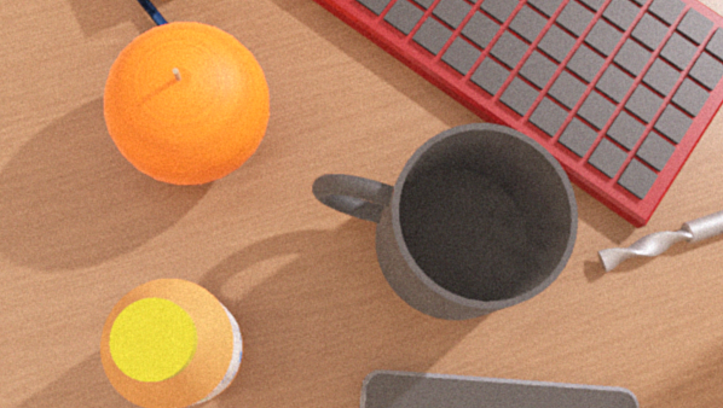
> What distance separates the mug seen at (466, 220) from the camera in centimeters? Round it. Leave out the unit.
45
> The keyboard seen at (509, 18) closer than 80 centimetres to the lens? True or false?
True
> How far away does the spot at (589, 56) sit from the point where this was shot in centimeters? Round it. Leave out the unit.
46
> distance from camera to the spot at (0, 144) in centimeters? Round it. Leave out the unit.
44
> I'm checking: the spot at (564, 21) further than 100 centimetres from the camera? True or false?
False
